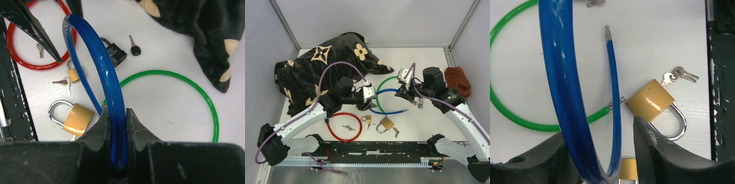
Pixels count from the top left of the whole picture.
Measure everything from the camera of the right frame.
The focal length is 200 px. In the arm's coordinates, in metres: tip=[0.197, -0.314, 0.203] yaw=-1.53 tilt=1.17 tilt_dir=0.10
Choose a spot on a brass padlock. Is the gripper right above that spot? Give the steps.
Brass padlock: pixel (649, 105)
Where the gripper would land: (608, 119)
Offset right in the picture ≈ 0.041 m
Offset up in the picture ≈ 0.050 m
Picture right, in the arm's axes = (cos(yaw), sin(yaw)) = (cos(-1.53), sin(-1.53)) = (0.041, -0.999)
Picture up, in the arm's axes = (-sin(yaw), cos(yaw)) = (0.999, 0.041)
Move = offset right × picture right + offset up × picture up = 0.041 × (0.041, -0.999) + 0.050 × (0.999, 0.041) = (0.052, -0.039) m
Goal = tip + move = (0.197, -0.314) + (0.052, -0.039) = (0.249, -0.353) m
Length of the move = √(0.052² + (-0.039)²) = 0.065 m
Lined up (within 0.02 m)? 0.065 ≥ 0.02, so no
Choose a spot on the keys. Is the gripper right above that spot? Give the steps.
Keys: pixel (685, 75)
Where the gripper would land: (608, 119)
Offset right in the picture ≈ 0.107 m
Offset up in the picture ≈ 0.105 m
Picture right, in the arm's axes = (cos(yaw), sin(yaw)) = (cos(-1.53), sin(-1.53)) = (0.041, -0.999)
Picture up, in the arm's axes = (-sin(yaw), cos(yaw)) = (0.999, 0.041)
Move = offset right × picture right + offset up × picture up = 0.107 × (0.041, -0.999) + 0.105 × (0.999, 0.041) = (0.109, -0.103) m
Goal = tip + move = (0.197, -0.314) + (0.109, -0.103) = (0.306, -0.417) m
Length of the move = √(0.109² + (-0.103)²) = 0.150 m
Lined up (within 0.02 m)? 0.150 ≥ 0.02, so no
